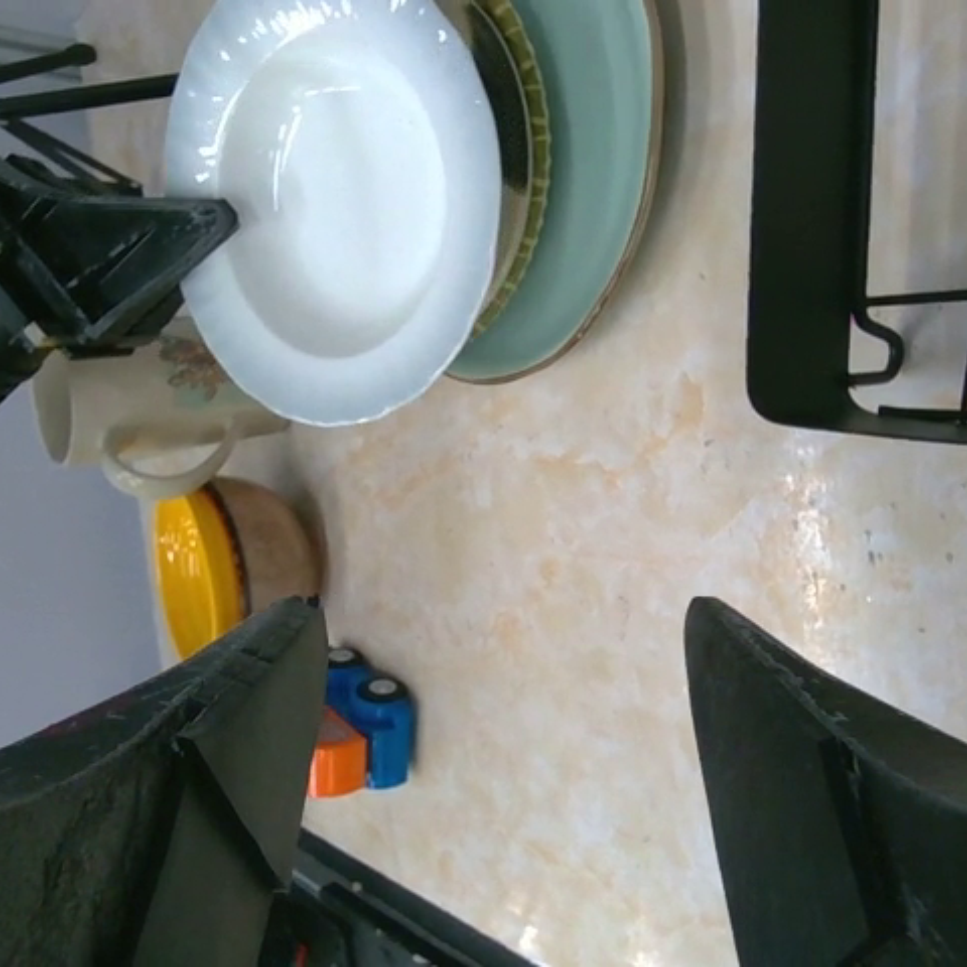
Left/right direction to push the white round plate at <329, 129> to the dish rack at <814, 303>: right.
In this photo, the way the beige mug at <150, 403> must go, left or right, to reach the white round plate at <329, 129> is right.
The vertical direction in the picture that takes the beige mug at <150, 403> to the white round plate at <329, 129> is up.
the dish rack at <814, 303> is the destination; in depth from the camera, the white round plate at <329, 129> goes closer
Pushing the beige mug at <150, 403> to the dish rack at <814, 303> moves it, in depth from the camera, closer
